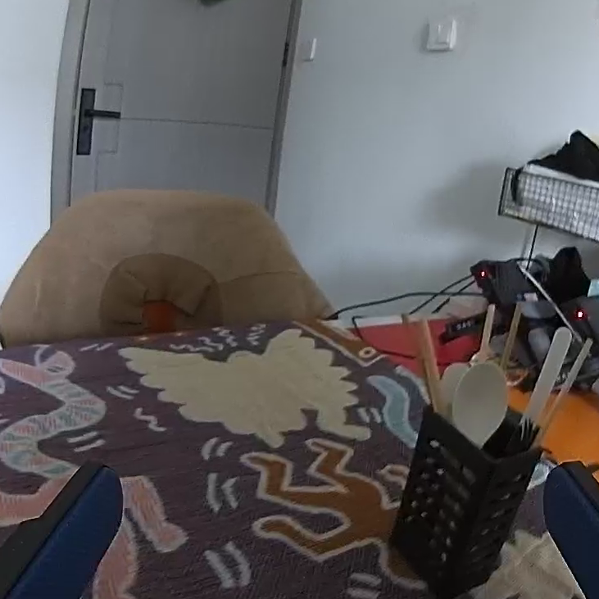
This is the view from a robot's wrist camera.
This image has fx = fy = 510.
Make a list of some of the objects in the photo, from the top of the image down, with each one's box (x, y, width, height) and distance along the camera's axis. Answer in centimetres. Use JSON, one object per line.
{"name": "wooden chopsticks", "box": [402, 314, 46, 102], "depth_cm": 31.2}
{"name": "white spoon", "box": [452, 361, 56, 86], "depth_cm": 29.6}

